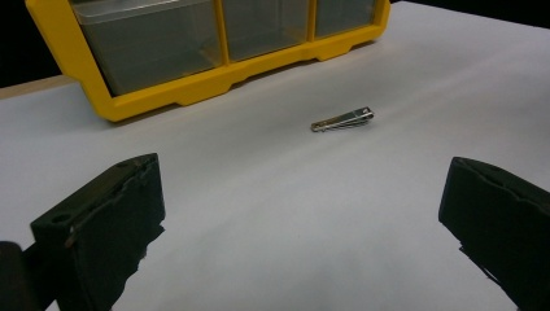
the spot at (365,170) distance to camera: 218 mm
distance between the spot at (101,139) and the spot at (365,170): 230 mm
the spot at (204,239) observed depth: 175 mm
